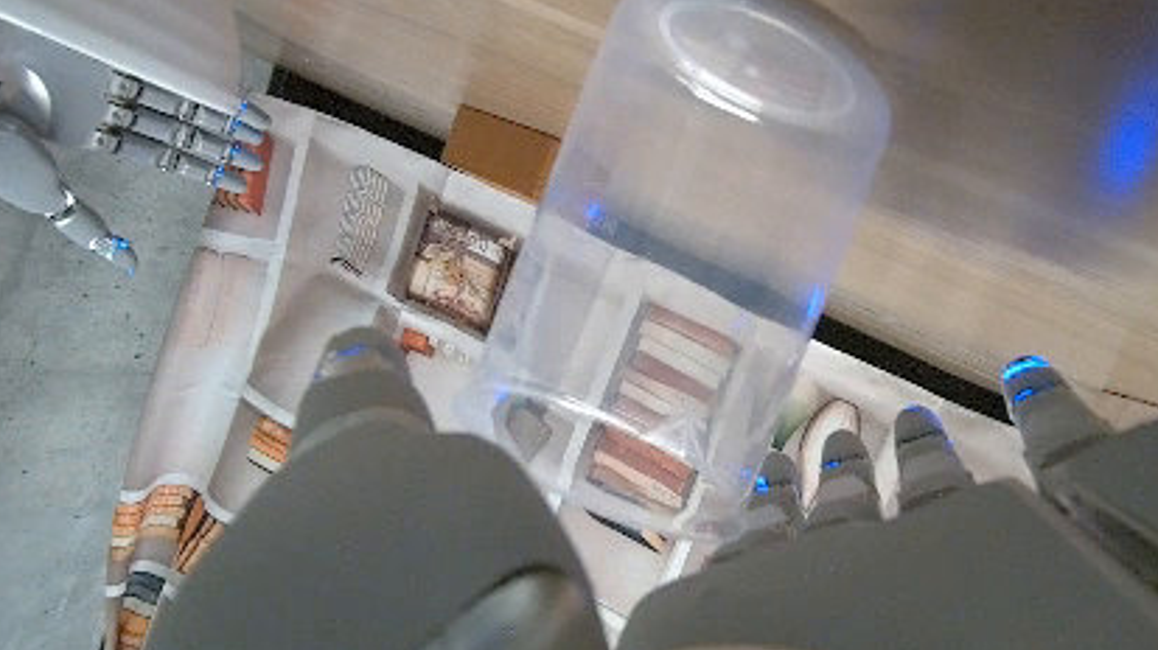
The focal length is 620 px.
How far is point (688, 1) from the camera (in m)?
0.126
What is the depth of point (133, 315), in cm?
97.2
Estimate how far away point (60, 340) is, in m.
0.890
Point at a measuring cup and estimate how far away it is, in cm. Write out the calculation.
Pixel: (693, 200)
Edge pixels: (542, 203), (817, 315)
Span in pixels = √((817 − 542)² + (315 − 203)²) = 297 px
True span ≈ 6.8 cm
Distance from the camera = focal length × true span ÷ span in pixels = 620 × 6.8 ÷ 297 = 14.2 cm
